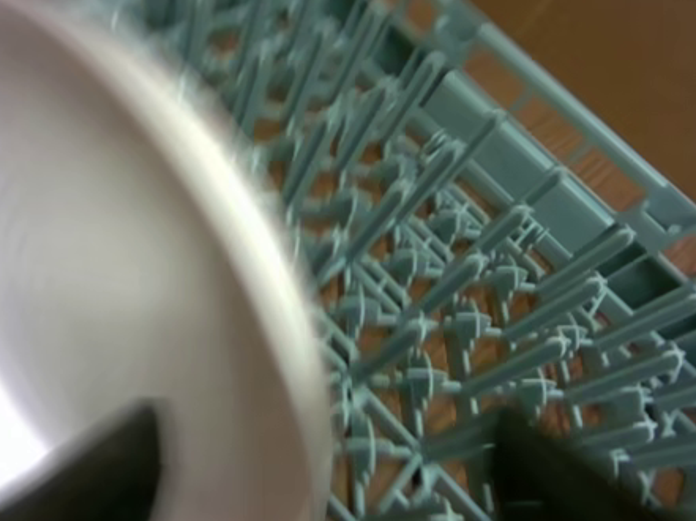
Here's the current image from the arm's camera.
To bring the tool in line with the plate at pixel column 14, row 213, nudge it left.
